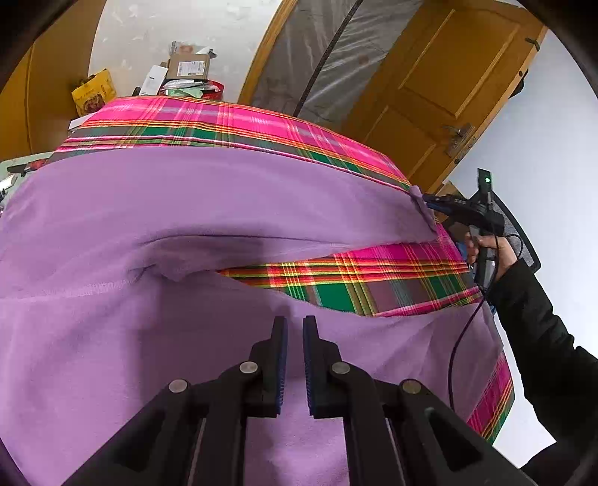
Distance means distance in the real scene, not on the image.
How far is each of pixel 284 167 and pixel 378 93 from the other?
4.684 feet

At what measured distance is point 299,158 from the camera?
34.6 centimetres

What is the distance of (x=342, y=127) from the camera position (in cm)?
155.9

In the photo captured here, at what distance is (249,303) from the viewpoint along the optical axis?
6.31 inches

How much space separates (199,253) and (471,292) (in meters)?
0.460

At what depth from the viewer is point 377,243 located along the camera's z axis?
0.284 metres

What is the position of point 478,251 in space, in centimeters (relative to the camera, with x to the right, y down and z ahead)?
(32.3, -2.0, 31.4)

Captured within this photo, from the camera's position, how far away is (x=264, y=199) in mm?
236

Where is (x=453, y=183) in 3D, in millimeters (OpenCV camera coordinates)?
(804, -404, 930)

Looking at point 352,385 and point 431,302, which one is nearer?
point 352,385

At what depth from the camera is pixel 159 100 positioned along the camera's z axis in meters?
0.306

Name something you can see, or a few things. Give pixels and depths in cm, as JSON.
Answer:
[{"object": "plaid tablecloth", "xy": [239, 123], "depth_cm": 34.9}]

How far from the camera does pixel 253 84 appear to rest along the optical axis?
941 millimetres

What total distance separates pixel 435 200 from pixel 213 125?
1.369 ft

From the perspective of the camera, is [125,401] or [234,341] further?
[234,341]

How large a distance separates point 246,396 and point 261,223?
0.537ft

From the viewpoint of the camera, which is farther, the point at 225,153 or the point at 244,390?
the point at 225,153

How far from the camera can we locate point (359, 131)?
4.408 feet
